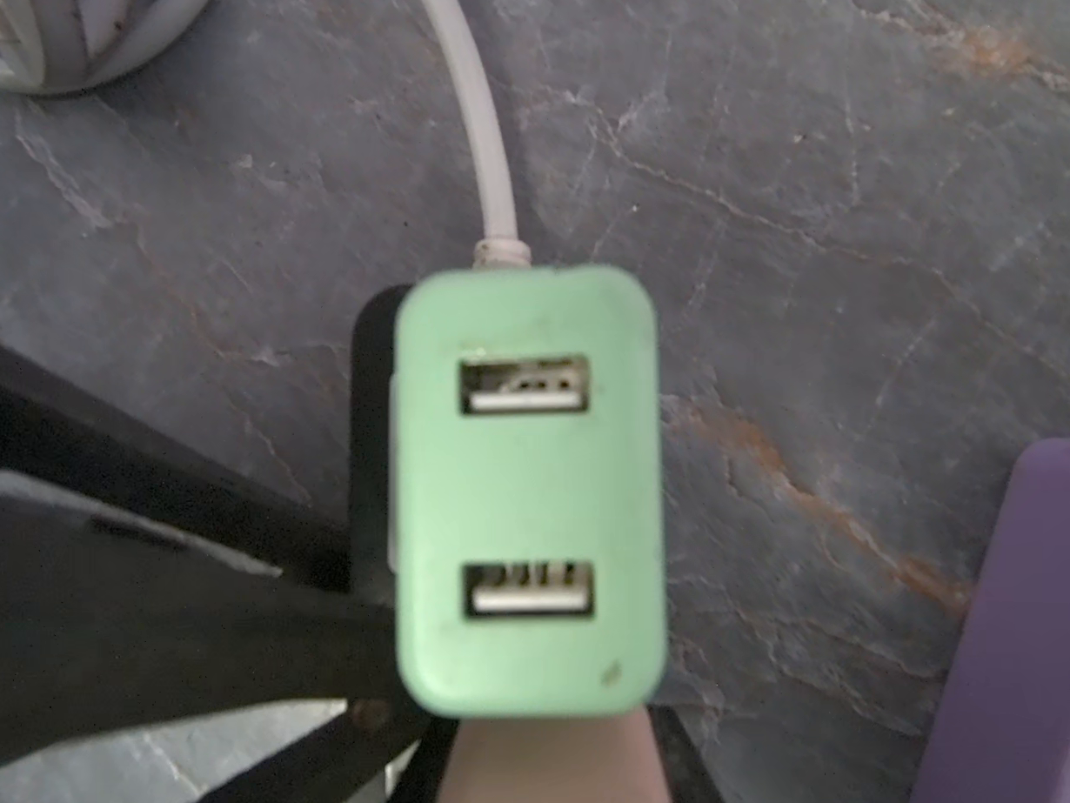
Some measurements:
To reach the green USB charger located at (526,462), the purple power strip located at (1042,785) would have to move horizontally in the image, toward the left.
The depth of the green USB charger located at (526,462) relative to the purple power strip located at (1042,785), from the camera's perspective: closer.
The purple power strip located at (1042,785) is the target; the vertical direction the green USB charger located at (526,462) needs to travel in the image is down.
